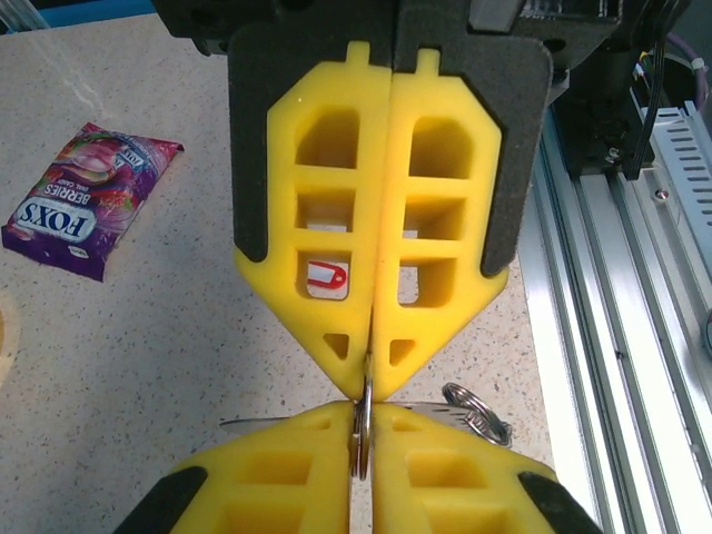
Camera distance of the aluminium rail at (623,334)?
About 312 millimeters.
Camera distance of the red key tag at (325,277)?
About 369 millimeters.
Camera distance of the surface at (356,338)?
About 84 millimeters.
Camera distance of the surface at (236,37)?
About 70 millimeters.
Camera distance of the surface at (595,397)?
About 301 millimeters.
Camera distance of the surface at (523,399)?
About 302 millimeters.
